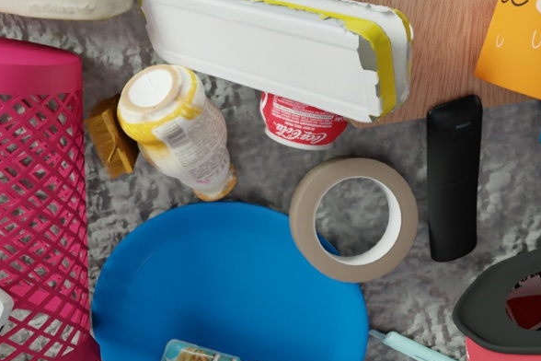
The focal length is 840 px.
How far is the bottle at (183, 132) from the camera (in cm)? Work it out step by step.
Edges: (136, 73), (232, 189)
True size ~ 10.7 cm
Size in pixels = sqrt((232 - 136)**2 + (189 - 73)**2) = 151 px
Distance = focal length * true size / size in pixels = 840 * 10.7 / 151 = 59.5 cm
